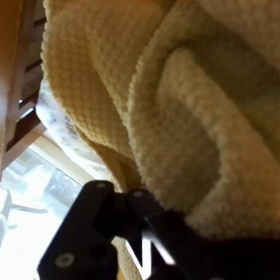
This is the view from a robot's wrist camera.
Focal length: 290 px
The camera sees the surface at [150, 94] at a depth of 10.5 centimetres.
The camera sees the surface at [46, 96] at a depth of 63.2 centimetres.
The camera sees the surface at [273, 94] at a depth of 9.3 centimetres.
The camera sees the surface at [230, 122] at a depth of 9.0 centimetres.
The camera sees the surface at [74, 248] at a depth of 9.1 centimetres.
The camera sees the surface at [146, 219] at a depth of 10.0 centimetres.
